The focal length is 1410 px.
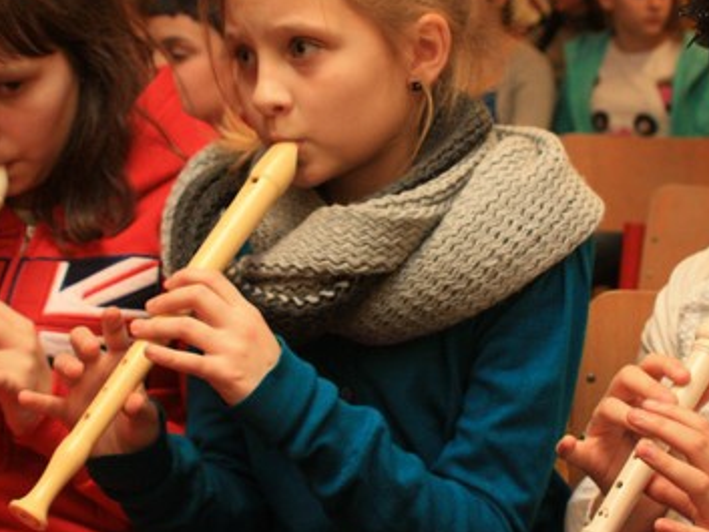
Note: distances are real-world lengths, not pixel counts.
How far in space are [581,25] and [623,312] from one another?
3.32 meters

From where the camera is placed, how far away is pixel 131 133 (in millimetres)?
1588

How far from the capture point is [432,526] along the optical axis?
47.0 inches

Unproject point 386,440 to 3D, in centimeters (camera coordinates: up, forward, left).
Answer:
(-15, 118, -3)

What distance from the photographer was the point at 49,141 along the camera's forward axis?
1519 mm

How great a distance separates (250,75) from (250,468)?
0.40 m

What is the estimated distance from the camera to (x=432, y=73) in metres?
1.34

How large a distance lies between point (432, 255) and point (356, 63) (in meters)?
0.19

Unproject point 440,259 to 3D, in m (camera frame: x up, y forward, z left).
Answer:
(0.01, 1.24, -0.08)

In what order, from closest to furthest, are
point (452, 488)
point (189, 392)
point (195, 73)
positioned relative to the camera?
point (452, 488) < point (189, 392) < point (195, 73)

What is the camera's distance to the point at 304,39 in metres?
1.28

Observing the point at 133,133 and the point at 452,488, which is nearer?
the point at 452,488

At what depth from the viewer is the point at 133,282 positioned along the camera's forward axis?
1.50 m

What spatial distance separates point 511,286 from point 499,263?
3cm

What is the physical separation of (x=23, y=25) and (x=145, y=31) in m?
0.28

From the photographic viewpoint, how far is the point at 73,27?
1509 millimetres

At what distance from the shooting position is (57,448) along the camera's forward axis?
128 centimetres

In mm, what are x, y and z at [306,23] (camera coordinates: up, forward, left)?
(219, 1265, 44)

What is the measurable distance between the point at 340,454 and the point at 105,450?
10.2 inches

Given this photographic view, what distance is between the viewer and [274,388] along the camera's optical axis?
1.13 metres

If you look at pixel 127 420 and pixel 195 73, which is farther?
pixel 195 73

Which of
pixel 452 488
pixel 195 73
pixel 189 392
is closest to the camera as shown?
pixel 452 488

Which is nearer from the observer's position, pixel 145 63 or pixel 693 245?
pixel 145 63
